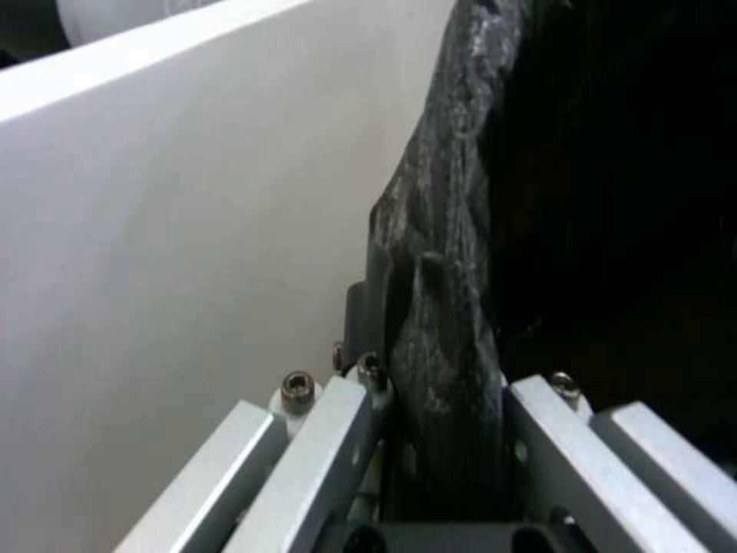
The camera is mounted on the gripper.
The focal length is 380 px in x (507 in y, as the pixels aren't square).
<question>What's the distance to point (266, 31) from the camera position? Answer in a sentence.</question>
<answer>Its depth is about 0.18 metres.</answer>
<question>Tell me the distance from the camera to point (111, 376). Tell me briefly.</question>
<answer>0.15 metres or so.</answer>
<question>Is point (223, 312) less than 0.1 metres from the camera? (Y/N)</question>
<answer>N</answer>
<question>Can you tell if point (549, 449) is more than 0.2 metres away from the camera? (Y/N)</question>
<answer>N</answer>
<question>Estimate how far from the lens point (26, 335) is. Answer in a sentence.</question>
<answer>That's 0.12 metres.</answer>
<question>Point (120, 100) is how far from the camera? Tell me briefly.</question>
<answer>0.13 metres or so.</answer>
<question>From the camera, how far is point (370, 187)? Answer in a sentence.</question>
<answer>It's roughly 0.32 metres from the lens.</answer>
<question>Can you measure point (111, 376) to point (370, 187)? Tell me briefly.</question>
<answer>Somewhere around 0.22 metres.</answer>
